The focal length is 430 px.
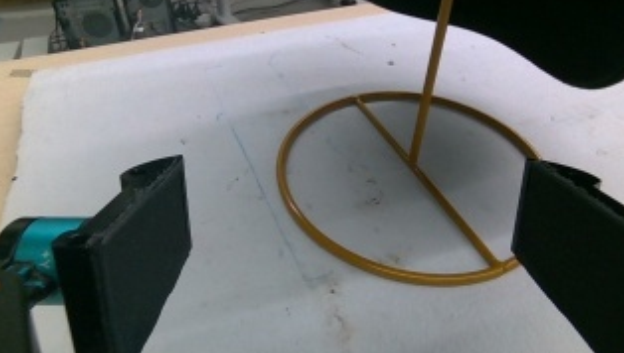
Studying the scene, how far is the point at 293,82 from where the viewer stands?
33.3 centimetres

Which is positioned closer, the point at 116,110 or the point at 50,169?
the point at 50,169

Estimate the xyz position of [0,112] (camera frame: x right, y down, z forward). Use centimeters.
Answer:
(-24.3, -5.1, 33.3)

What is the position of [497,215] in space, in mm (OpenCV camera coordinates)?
(101, 21, 235)

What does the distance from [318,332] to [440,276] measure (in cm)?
6.3

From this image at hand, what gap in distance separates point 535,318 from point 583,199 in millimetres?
134

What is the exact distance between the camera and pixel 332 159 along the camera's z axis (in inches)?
10.53

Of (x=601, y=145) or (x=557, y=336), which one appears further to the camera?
(x=601, y=145)

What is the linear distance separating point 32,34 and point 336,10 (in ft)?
6.24

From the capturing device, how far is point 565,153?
273mm

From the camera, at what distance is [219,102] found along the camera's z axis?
0.31 m

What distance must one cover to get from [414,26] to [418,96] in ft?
0.43

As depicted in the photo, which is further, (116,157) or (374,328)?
(116,157)

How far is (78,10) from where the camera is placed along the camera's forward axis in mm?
1249

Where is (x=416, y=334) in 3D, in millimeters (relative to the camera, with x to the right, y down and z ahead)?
(44, 67, 186)

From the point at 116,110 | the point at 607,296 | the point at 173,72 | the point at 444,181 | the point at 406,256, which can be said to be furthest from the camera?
the point at 173,72

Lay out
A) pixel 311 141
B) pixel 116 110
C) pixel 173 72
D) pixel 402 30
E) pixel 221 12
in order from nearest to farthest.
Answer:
1. pixel 311 141
2. pixel 116 110
3. pixel 173 72
4. pixel 402 30
5. pixel 221 12

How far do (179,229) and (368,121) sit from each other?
21.8cm

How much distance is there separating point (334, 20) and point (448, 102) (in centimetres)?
16.5

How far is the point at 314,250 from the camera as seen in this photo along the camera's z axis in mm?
218

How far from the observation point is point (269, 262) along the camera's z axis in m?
0.21

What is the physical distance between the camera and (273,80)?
1.103 feet

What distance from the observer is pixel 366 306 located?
0.20m
